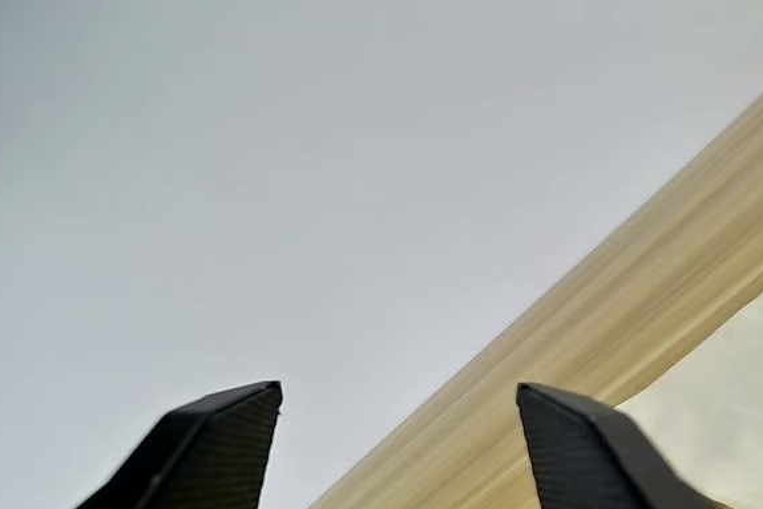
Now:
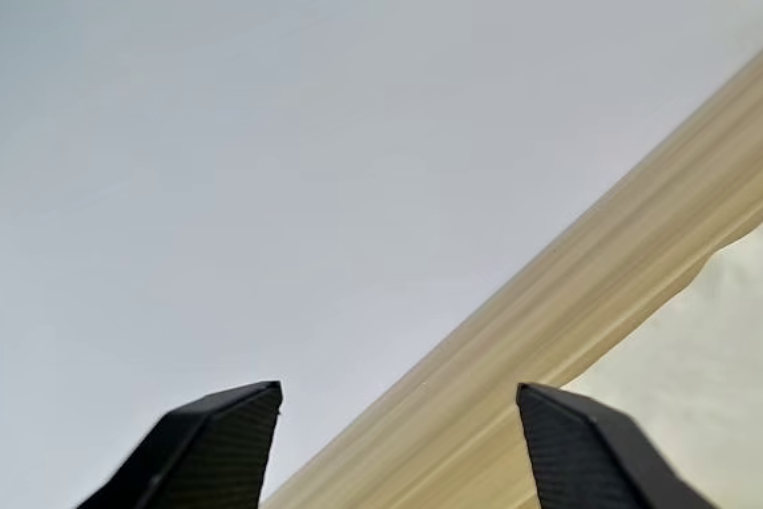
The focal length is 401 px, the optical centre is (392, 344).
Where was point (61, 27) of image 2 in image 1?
[114, 53]
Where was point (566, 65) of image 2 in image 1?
[612, 68]
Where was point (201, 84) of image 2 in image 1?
[246, 104]
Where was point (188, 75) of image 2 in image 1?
[234, 95]
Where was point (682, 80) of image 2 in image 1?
[734, 79]
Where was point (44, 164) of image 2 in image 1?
[99, 184]
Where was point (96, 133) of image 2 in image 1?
[147, 154]
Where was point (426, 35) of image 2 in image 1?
[466, 45]
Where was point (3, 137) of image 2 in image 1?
[60, 160]
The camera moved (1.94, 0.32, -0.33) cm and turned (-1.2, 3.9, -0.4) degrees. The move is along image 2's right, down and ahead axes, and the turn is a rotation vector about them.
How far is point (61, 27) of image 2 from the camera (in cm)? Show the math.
Match in image 1: (114, 53)
Lens distortion: small
Without the rotation = (114, 53) rotated by (1.2, -3.9, 0.4) degrees = (69, 22)
Shift in x = 69 - 61 = 8 px, too small to triangulate
Depth by eye: about 53.8 cm
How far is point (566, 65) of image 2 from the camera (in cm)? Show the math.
Match in image 1: (612, 68)
Lens distortion: small
Without the rotation = (612, 68) rotated by (1.2, -3.9, 0.4) degrees = (582, 67)
Shift in x = 582 - 566 = 16 px
Pixels from centre = 582 - 392 = 190 px
Depth = (focal length * move right - pixels from centre * move ahead) / shift = (401 * 1.94 - 190 * (-0.33)) / 16 = (777.94 - (-62.7)) / 16 = 840.64 / 16 = 52.5 cm
